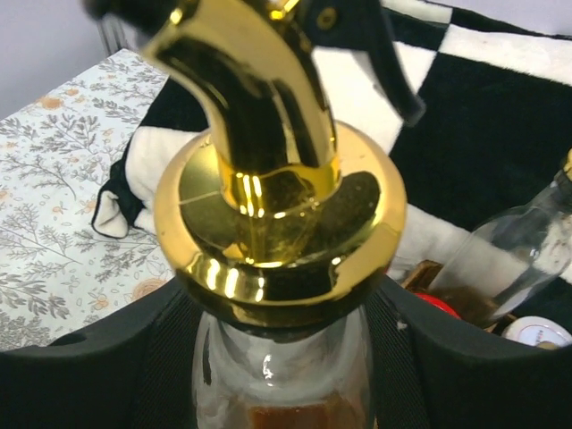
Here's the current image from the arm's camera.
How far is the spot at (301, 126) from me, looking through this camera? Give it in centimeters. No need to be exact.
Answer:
6
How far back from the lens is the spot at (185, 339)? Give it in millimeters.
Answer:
104
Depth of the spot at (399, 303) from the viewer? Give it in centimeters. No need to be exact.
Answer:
10
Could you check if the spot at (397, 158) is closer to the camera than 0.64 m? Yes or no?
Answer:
Yes.
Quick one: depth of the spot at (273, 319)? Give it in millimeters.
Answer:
70
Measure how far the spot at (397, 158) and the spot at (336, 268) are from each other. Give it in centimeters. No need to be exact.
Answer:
29
